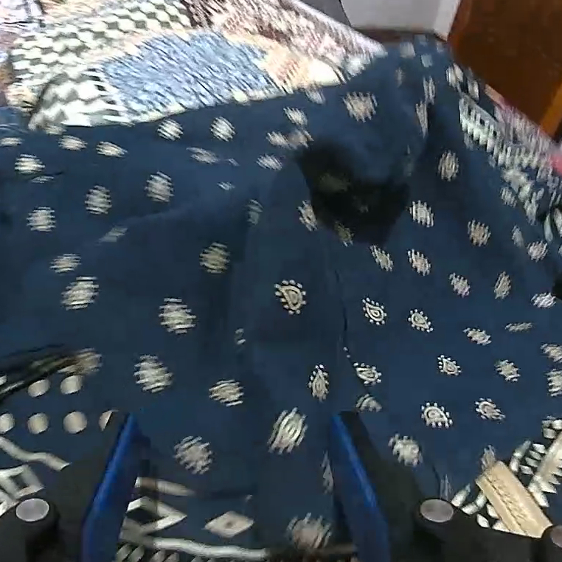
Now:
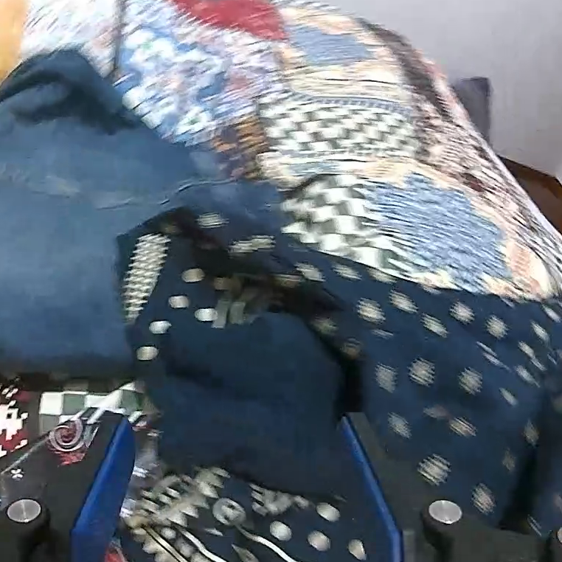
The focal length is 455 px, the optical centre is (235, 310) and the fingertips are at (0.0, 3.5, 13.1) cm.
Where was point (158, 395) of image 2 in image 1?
out of view
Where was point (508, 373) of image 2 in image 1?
[232, 166]
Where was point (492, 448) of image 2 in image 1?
[186, 248]
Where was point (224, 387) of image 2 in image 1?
out of view
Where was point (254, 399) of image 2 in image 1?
out of view
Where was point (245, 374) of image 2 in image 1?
out of view
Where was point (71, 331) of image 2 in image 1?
out of view
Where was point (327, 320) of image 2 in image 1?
out of view
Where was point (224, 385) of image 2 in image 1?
out of view
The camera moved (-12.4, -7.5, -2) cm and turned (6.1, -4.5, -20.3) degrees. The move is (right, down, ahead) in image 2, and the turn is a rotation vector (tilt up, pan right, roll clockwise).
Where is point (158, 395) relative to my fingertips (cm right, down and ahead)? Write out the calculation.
Same point in image 1: out of view, so can't triangulate
Estimated depth ≈ 21.2 cm
Right of the camera ≈ -3.7 cm
Down from the camera ≈ 4.1 cm
Offset = (right, down, depth) − fingertips = (-3.7, 4.1, 21.2) − (0.0, 3.5, 13.1) = (-3.7, 0.6, 8.1) cm
Would the fingertips close on that exact spot? no
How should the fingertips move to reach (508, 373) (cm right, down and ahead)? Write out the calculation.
Same point in image 1: (232, 166)
Lens distortion: too large to triangulate
Estimated depth ≈ 22.1 cm
Right of the camera ≈ 15.4 cm
Down from the camera ≈ 3.6 cm
Offset = (right, down, depth) − fingertips = (15.4, 3.6, 22.1) − (0.0, 3.5, 13.1) = (15.4, 0.1, 9.0) cm
Would the fingertips close on that exact spot? no
